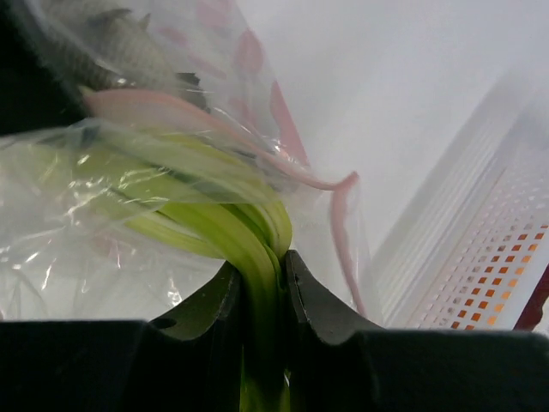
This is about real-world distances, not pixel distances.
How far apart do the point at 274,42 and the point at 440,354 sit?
0.875 ft

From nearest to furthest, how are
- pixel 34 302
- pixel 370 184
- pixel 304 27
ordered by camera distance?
pixel 34 302
pixel 304 27
pixel 370 184

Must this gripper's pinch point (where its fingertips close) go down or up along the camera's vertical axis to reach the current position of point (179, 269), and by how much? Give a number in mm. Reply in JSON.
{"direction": "down", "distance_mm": 23}

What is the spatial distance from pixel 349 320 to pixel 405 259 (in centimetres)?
25.6

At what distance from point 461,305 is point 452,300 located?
0.52 inches

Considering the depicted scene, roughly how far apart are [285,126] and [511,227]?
20.0 centimetres

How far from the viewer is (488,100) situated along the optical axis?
1.118 feet

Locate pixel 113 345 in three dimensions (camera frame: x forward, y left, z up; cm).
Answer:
(3.2, 1.6, -1.3)

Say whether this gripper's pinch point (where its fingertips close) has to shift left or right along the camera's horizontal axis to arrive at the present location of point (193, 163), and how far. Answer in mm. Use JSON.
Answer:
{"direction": "left", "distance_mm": 27}

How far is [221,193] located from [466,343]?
100 mm

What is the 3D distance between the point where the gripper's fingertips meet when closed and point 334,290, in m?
0.153

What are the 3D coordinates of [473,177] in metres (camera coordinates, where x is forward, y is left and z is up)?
(0.336, -0.200, 0.032)

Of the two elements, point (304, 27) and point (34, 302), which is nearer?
point (34, 302)

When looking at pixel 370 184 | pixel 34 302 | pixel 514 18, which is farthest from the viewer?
pixel 514 18

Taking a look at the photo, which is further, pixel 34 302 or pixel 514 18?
pixel 514 18

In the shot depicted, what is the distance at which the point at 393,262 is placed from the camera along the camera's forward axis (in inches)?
11.93

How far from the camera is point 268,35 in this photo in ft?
0.839

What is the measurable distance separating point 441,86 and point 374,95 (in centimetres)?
7.9

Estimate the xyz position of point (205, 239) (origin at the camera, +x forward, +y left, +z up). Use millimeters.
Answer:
(121, 25, -11)

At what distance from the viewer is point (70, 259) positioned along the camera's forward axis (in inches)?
8.34

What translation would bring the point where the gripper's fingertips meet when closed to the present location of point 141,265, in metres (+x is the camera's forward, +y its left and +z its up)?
(0.078, 0.087, -0.018)

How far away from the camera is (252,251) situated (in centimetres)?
11.5

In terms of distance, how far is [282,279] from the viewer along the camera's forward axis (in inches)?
4.81

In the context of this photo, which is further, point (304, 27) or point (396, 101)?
point (396, 101)

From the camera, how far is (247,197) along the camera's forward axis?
125mm

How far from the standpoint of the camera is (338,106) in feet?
0.914

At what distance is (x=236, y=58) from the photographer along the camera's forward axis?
24.8cm
